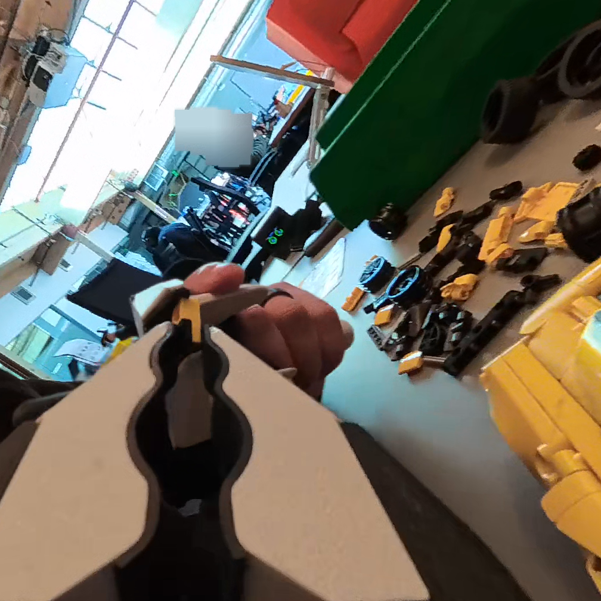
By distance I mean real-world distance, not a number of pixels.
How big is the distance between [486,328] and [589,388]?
142 mm

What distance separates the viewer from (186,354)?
144 mm

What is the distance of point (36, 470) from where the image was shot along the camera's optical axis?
2.82 inches

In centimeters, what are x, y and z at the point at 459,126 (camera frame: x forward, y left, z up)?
(50.2, -12.8, 14.5)

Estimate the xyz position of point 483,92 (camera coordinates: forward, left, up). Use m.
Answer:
(0.490, -0.142, 0.167)

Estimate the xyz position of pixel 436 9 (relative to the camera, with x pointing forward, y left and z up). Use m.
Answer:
(0.647, -0.133, 0.311)

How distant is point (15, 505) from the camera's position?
0.212 feet

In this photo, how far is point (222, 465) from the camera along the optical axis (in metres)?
0.38

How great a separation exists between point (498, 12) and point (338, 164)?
0.15 m

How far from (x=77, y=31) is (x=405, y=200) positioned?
560.3cm

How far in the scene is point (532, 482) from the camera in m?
0.20

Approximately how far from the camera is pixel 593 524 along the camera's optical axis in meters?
0.13

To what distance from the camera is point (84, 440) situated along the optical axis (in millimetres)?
80

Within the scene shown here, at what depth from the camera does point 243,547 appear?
0.215 feet

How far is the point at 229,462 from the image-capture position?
99mm

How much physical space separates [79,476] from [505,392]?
151 mm
